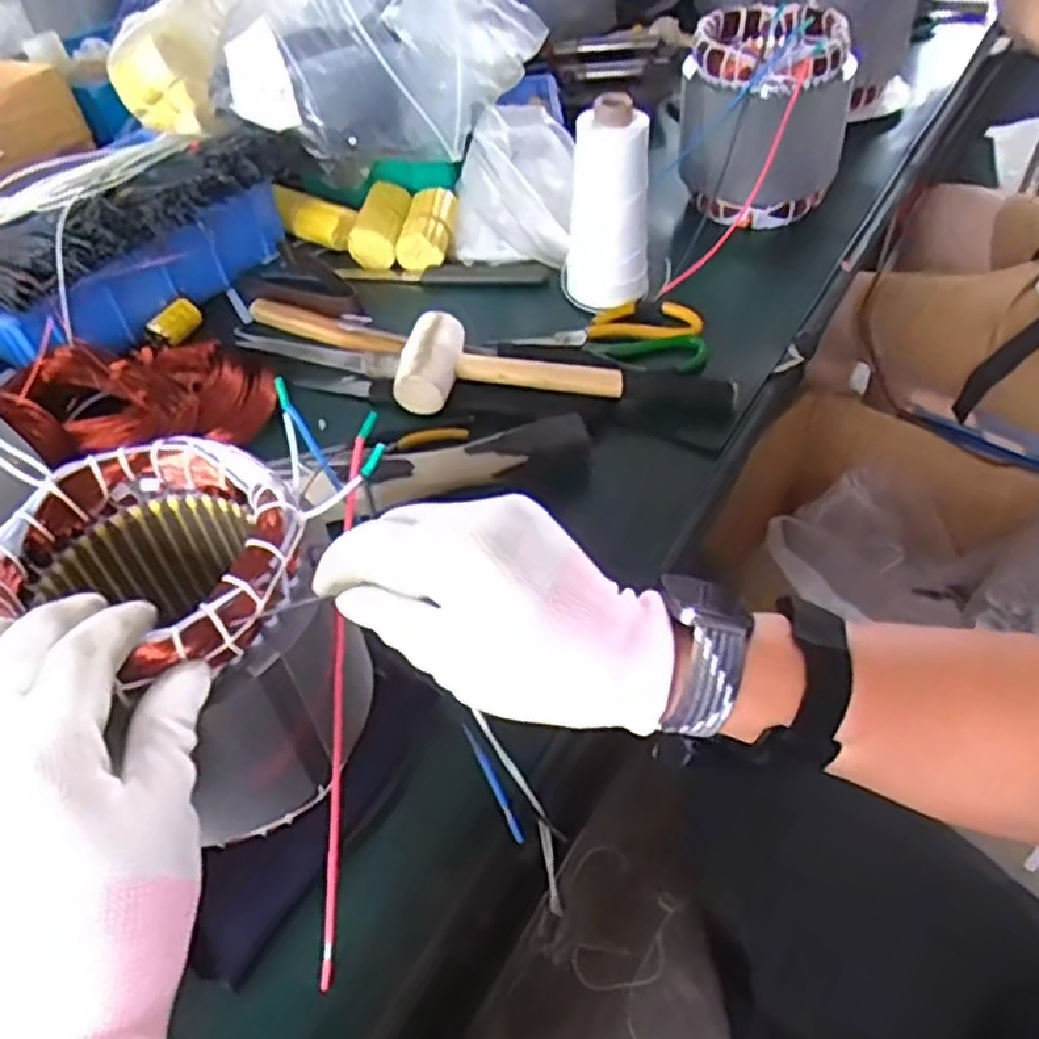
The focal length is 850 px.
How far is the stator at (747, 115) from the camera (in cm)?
82.1
